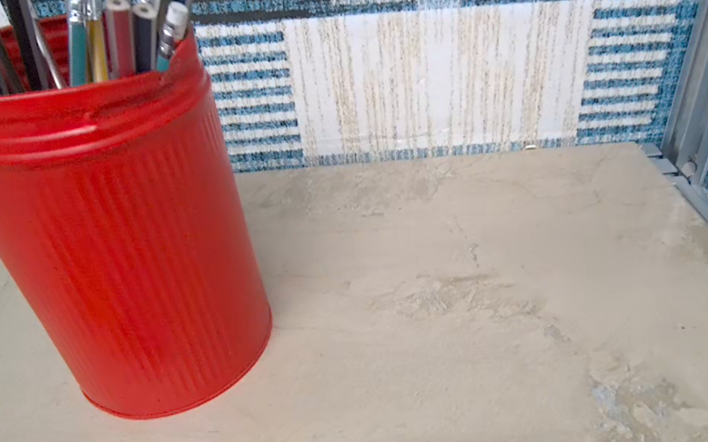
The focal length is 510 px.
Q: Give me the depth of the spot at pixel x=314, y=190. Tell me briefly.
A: Around 42.6 cm.
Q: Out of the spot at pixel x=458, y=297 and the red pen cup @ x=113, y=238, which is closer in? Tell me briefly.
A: The red pen cup @ x=113, y=238, I think.
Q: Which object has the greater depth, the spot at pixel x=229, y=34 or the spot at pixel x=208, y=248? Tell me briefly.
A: Probably the spot at pixel x=229, y=34.
